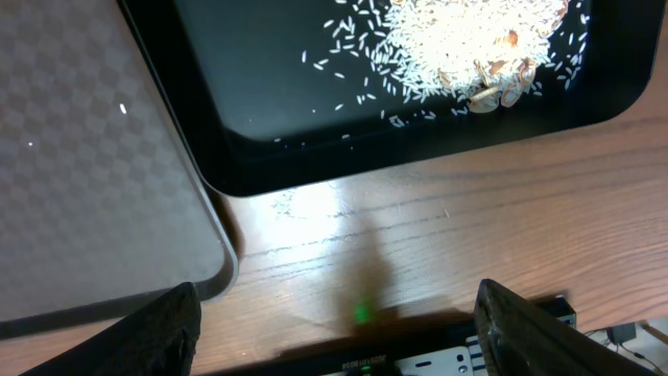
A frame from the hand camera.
What's the depth of pixel (177, 263) in this frame?
29.9 cm.

I'm wondering how far pixel (397, 142) is from pixel (500, 114).
7.4 cm.

Which has the lower depth value, pixel (28, 239) or pixel (503, 139)?
Pixel (503, 139).

If you stretched a string from pixel (177, 263) straight to pixel (213, 18), how long would it be?
20.5 cm.

Which is further off, pixel (321, 348) or pixel (213, 18)?
Pixel (321, 348).

I want to know how far pixel (397, 142) is from the camera.
23.6 cm.

How far back from the lens is pixel (500, 114)?
23.3 cm.

